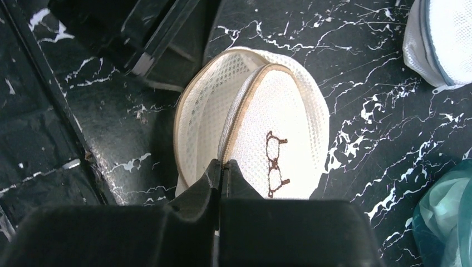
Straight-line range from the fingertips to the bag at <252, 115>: 4.4 cm.
